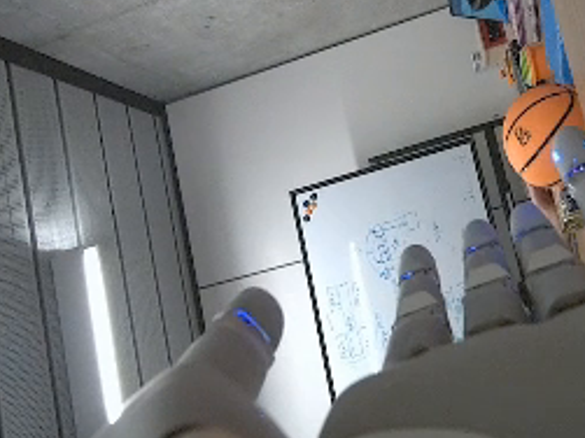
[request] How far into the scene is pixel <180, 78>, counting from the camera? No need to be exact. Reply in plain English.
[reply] From where the picture was taken, pixel <180, 78> is about 2.3 m away.
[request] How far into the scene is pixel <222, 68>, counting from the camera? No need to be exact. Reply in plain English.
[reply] From where the picture was taken, pixel <222, 68> is about 2.3 m away.
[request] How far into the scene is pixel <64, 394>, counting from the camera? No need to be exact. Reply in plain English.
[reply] From where the picture was taken, pixel <64, 394> is about 1.7 m away.
